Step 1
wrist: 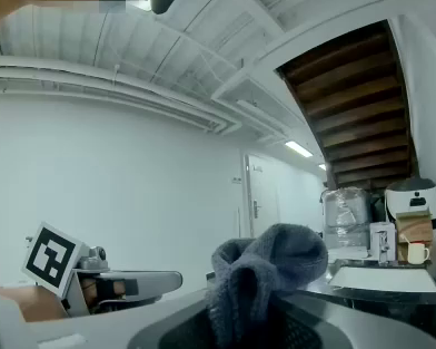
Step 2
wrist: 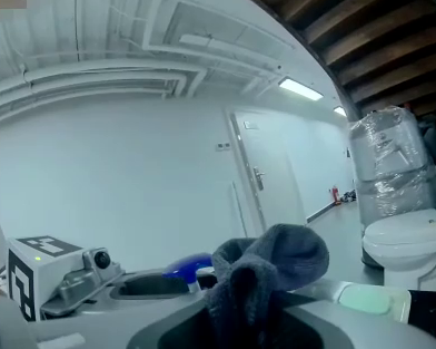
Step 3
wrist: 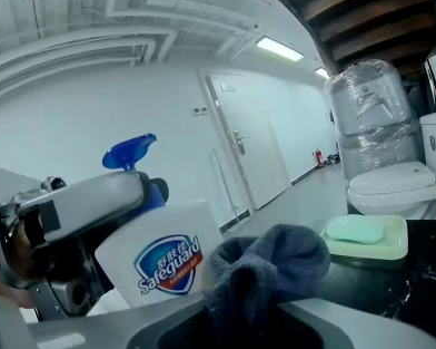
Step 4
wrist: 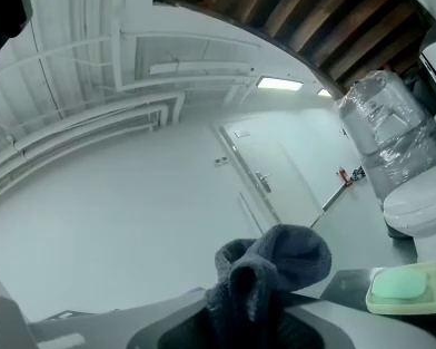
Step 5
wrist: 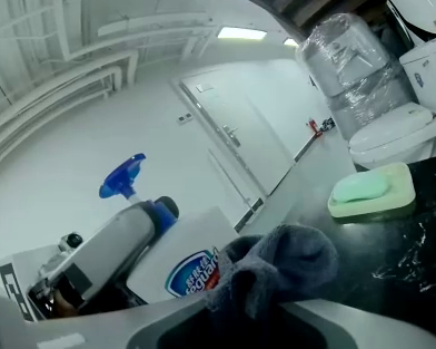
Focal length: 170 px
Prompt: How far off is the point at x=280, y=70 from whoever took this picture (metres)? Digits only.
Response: 3.47

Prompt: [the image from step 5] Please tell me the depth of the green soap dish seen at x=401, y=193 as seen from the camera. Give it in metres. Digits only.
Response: 0.13

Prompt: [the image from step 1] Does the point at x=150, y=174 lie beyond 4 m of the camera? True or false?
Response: False

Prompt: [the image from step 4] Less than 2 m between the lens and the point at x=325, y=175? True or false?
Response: False

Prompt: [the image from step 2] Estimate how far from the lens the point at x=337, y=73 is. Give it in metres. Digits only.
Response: 1.37

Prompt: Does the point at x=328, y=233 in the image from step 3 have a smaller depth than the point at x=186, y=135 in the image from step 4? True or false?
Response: True

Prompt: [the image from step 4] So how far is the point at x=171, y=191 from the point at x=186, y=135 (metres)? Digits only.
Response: 0.80

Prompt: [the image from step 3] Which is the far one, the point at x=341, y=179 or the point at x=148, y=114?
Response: point at x=341, y=179

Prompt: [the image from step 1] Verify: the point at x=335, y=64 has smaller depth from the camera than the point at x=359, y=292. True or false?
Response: False

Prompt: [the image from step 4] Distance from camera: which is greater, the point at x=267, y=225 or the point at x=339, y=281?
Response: point at x=267, y=225

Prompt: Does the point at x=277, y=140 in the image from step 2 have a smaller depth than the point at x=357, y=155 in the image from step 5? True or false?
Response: False

